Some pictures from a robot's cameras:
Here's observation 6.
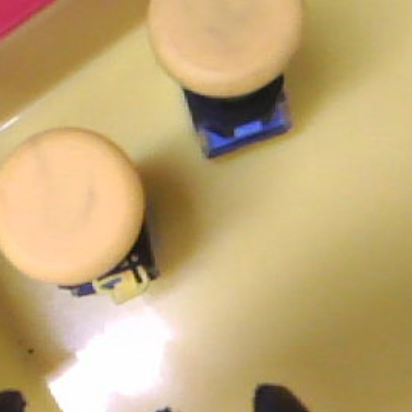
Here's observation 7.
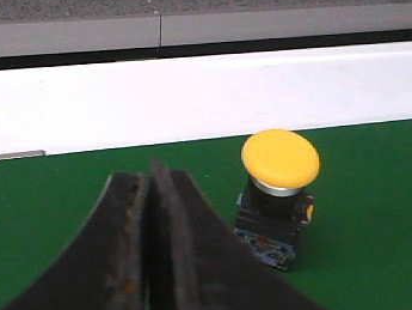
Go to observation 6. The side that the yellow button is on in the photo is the left.
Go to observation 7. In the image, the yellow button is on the right.
